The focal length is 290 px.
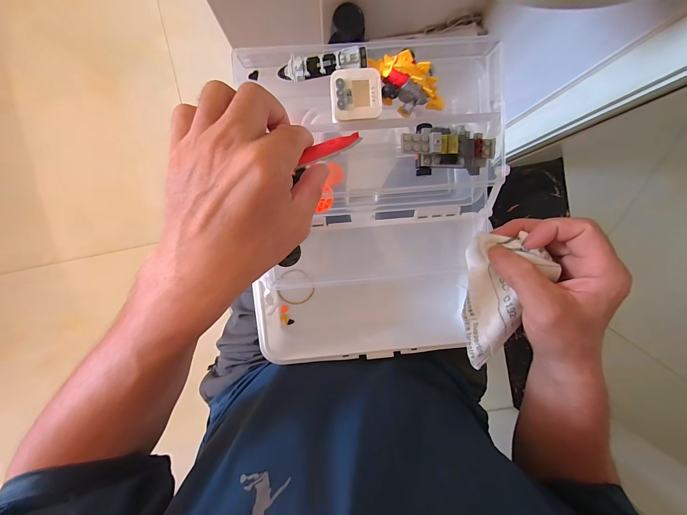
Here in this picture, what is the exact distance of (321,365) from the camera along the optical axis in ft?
1.099

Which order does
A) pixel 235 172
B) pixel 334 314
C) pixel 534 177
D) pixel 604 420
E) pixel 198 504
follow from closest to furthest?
pixel 235 172, pixel 198 504, pixel 604 420, pixel 334 314, pixel 534 177

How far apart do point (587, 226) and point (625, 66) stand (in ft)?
1.264

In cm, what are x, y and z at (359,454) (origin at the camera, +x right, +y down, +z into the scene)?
(1.1, 14.1, 20.8)

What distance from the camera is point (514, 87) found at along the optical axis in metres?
0.634

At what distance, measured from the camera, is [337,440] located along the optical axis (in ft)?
0.733

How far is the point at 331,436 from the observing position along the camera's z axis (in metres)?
0.228

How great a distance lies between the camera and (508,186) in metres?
0.912

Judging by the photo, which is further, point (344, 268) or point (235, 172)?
point (344, 268)

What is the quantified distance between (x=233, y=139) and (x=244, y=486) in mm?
226

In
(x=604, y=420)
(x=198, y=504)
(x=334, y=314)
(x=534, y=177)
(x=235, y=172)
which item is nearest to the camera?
(x=235, y=172)

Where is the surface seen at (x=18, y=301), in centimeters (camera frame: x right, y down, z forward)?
(-103.2, 14.0, 92.2)

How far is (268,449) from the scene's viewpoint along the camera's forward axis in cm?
22.4

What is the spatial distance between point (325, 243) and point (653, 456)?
881 millimetres

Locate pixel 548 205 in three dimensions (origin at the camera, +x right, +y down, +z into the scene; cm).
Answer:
(61.2, -15.6, 86.9)

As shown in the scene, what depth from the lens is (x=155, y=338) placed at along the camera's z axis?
186mm

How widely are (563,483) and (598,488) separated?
3.7cm

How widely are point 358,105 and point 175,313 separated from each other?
0.212 m

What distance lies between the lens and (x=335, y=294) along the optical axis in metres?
0.395

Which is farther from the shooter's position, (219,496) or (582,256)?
(582,256)

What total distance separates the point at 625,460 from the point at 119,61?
1.667 meters

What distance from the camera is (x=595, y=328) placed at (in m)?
0.230

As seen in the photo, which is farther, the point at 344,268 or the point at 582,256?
the point at 344,268
